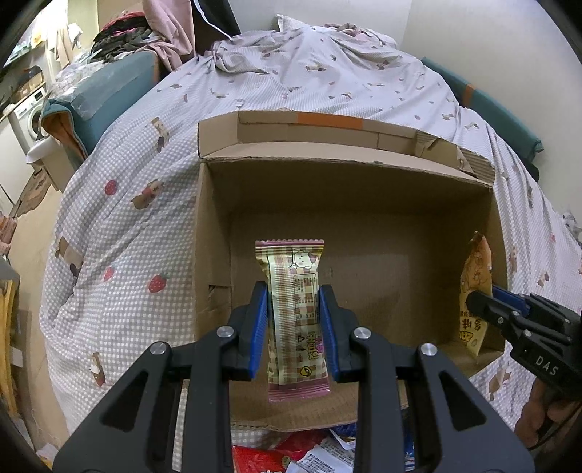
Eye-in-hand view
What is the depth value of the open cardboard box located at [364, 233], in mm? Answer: The camera is 245 millimeters from the open cardboard box located at [364, 233].
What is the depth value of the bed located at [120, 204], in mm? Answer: The camera is 253 millimeters from the bed located at [120, 204].
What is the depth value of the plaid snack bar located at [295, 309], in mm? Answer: The camera is 111 millimeters from the plaid snack bar located at [295, 309].
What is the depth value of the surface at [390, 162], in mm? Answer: The camera is 155 millimeters from the surface at [390, 162].
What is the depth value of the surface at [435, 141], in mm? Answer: The camera is 264 millimeters from the surface at [435, 141].
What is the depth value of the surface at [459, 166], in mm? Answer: The camera is 215 millimeters from the surface at [459, 166].
